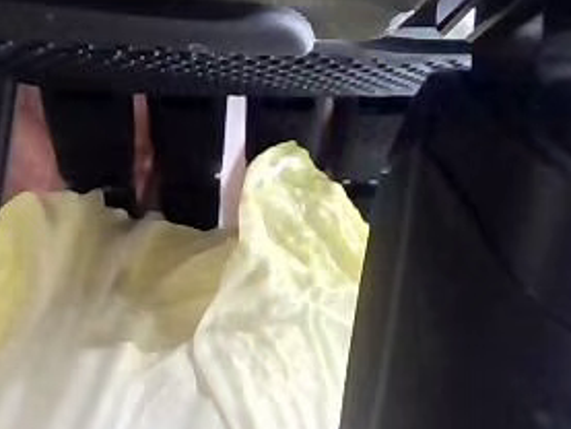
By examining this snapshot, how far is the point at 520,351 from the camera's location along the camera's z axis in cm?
4.9

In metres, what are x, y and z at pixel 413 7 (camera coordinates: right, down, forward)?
(0.011, -0.018, 0.055)

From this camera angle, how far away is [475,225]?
0.167 feet

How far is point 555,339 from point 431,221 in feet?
0.05

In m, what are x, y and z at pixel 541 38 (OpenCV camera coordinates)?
(0.020, -0.014, 0.050)

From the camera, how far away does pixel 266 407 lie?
89 millimetres

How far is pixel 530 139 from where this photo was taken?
0.05 metres

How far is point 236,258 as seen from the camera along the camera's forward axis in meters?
0.10

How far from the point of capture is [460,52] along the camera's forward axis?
0.08 m

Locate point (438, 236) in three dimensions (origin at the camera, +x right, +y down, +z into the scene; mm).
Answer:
(13, 2, 55)

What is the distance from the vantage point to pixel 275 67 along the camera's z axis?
0.282ft

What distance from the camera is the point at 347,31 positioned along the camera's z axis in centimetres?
6.1

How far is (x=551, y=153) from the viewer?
4.5 centimetres
